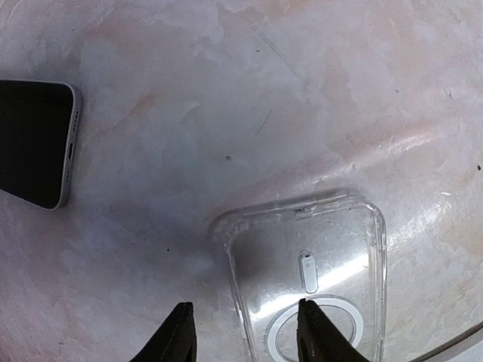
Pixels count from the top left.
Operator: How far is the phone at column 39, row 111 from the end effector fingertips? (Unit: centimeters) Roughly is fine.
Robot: 15
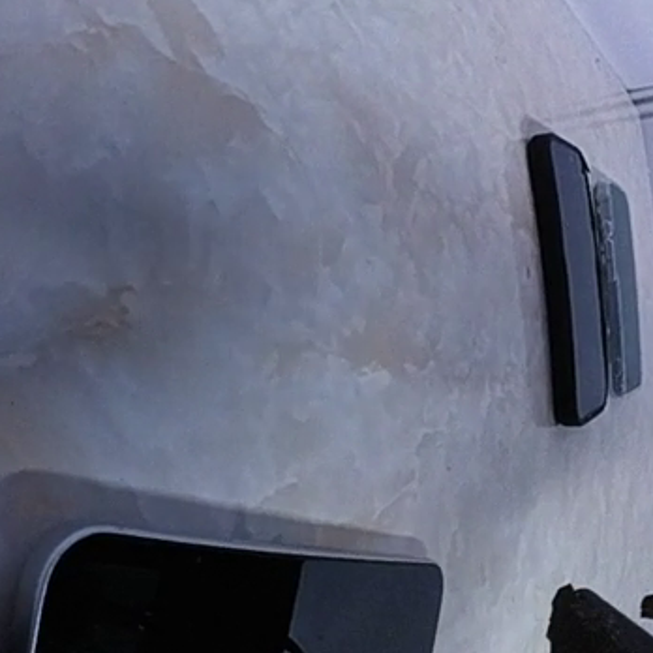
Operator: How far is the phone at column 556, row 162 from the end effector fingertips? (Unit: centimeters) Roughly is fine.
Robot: 29
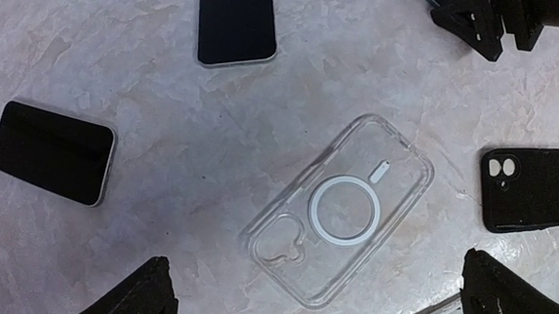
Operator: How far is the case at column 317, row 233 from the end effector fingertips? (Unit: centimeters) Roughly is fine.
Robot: 16
